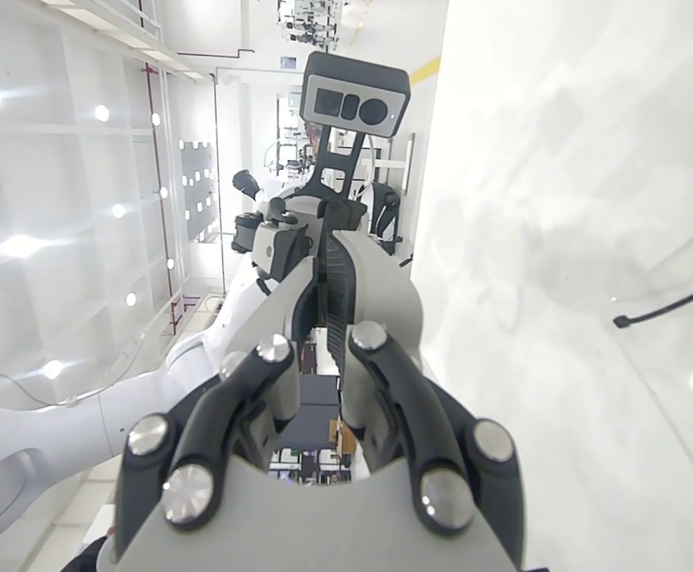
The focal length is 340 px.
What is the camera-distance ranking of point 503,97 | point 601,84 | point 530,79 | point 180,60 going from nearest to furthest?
1. point 601,84
2. point 530,79
3. point 503,97
4. point 180,60

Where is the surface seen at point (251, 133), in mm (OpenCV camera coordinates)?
(-1900, -3036, 6301)

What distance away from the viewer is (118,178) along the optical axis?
517.5 centimetres

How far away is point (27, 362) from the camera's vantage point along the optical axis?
397.7 centimetres

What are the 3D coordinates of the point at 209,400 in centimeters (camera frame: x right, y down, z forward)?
(-3.1, 2.5, 7.6)

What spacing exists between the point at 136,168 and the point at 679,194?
703.0cm

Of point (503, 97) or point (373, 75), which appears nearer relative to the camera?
point (373, 75)

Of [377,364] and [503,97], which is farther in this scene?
[503,97]

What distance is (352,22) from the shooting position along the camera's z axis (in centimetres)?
490.7

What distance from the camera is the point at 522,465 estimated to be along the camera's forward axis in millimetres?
274

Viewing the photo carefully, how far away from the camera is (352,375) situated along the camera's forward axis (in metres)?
0.09

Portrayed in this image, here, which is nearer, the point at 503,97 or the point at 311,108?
the point at 311,108

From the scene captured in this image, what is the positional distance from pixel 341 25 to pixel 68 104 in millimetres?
4370

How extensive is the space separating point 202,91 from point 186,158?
1331 mm

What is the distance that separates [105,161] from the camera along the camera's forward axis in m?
4.89

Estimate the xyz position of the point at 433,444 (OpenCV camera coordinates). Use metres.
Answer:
(0.016, 0.030, 0.070)

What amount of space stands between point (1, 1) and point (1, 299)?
11.556ft

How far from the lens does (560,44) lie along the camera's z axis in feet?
0.78

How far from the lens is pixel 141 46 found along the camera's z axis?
5022 millimetres

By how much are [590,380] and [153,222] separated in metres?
7.17

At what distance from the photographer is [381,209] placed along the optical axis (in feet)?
9.34

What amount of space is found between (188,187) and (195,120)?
4.345 feet

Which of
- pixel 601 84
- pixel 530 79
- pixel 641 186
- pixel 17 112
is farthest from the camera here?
pixel 17 112
